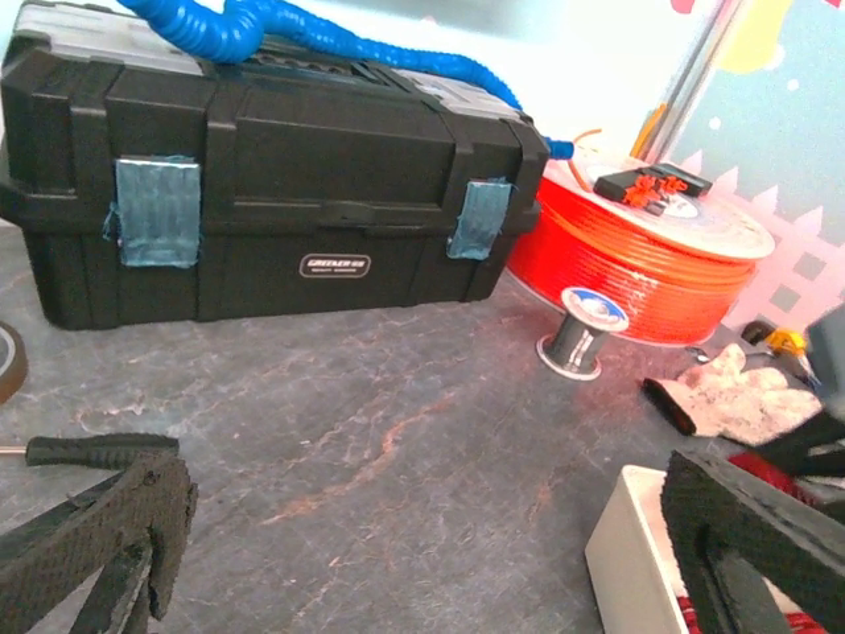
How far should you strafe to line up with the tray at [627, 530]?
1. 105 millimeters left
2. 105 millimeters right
2. 105 millimeters right
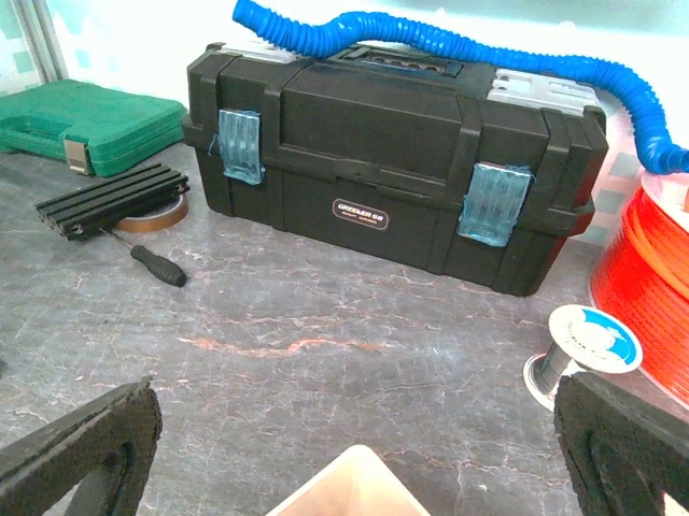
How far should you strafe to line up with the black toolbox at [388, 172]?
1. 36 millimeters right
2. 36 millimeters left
1. 36 millimeters right
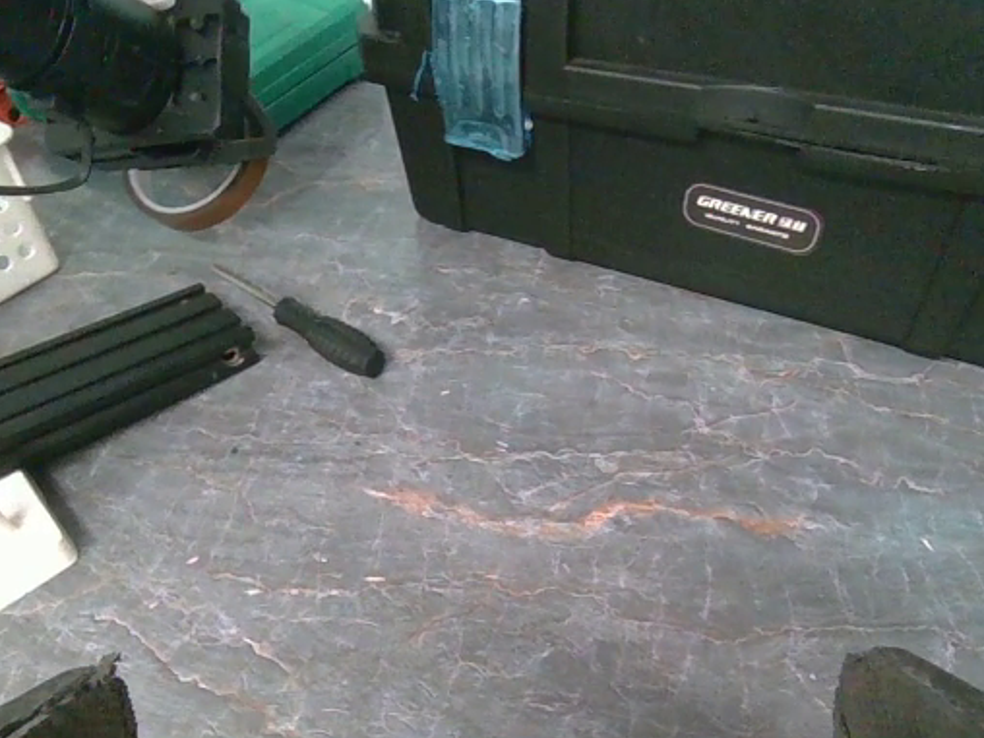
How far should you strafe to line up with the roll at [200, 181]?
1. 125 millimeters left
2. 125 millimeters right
1. 125 millimeters left
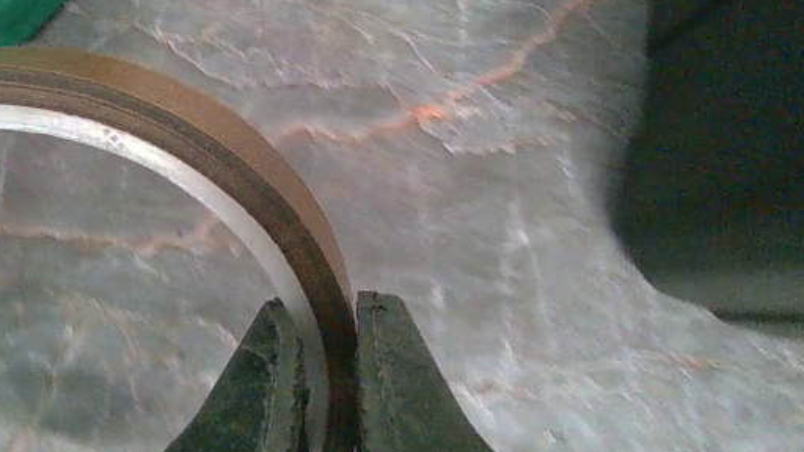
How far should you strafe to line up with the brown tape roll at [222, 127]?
17 millimeters left.
